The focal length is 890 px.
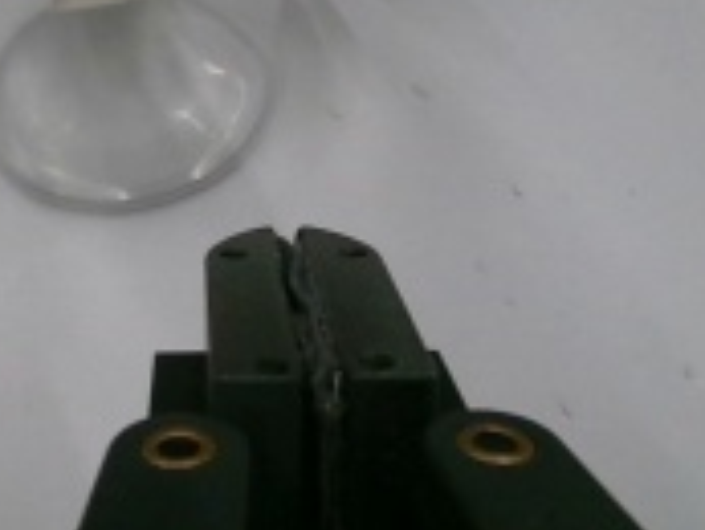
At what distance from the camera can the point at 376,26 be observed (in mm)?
237

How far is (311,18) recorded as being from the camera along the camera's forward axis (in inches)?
9.33

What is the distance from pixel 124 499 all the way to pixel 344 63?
0.593ft

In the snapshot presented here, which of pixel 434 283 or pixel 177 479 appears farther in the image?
pixel 434 283

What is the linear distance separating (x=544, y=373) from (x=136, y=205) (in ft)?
0.31

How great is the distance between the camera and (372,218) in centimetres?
20.6

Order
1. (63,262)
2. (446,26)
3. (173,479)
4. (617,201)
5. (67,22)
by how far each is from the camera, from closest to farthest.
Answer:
(173,479) → (67,22) → (63,262) → (617,201) → (446,26)

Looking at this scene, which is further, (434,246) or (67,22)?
(434,246)

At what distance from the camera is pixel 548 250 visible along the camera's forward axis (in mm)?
206

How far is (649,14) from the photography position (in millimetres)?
246

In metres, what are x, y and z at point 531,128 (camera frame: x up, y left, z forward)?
(0.033, -0.042, 0.223)

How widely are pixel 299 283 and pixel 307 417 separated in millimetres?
20

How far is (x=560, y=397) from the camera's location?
0.19 metres

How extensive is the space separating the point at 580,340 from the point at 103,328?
0.330 ft

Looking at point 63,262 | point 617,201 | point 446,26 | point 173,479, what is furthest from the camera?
point 446,26

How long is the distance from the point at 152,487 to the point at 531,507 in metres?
0.03

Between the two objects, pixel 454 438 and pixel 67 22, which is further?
pixel 67 22

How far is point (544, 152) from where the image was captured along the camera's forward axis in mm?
220

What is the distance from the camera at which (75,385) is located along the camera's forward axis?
17.9cm

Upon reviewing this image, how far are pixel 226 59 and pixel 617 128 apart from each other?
101 mm

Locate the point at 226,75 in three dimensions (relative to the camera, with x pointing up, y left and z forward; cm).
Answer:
(3.9, 2.6, 18.1)

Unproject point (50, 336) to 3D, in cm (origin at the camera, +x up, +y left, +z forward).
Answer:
(-1.5, 6.5, 18.3)

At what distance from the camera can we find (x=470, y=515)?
0.210ft
